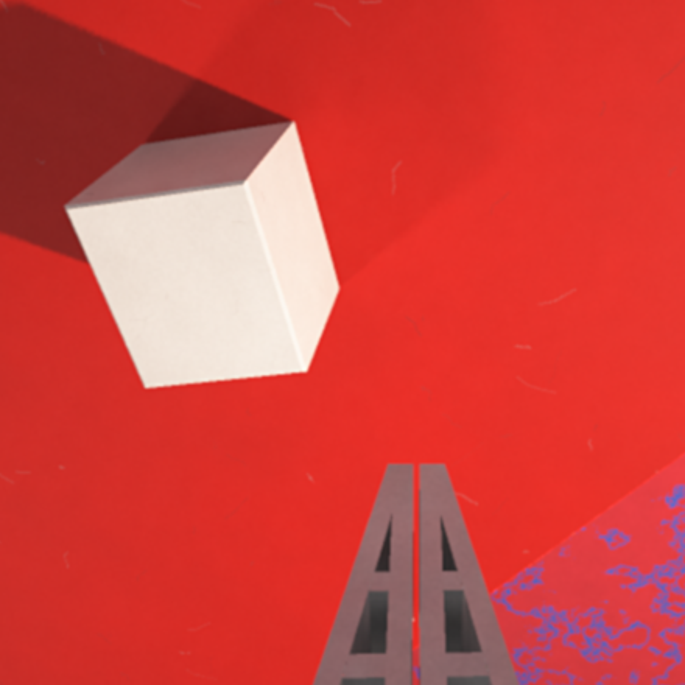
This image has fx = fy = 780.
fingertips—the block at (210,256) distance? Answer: I'd put it at 3.0 inches.
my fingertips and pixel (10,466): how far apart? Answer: Something like 7.8 inches.
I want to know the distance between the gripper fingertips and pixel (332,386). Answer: About 4.6 inches straight-line.
